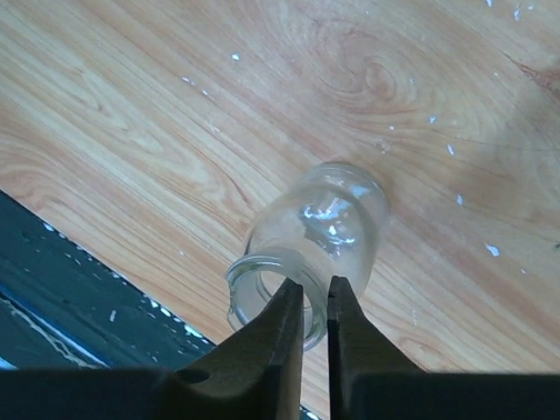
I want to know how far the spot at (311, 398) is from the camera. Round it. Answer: Around 4 cm.
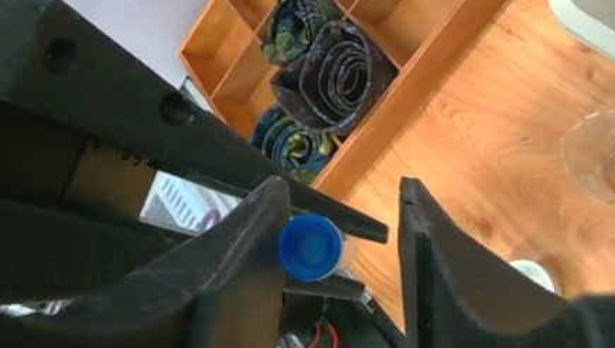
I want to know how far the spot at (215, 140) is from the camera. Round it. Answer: Around 16 cm.
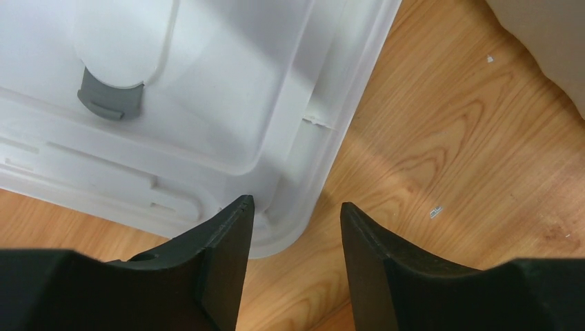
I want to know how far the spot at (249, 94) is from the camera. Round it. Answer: Around 14 cm.
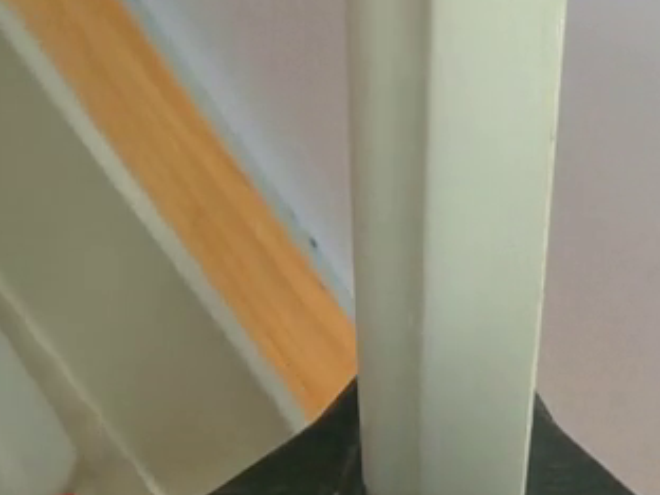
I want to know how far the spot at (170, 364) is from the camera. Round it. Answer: Around 45 cm.
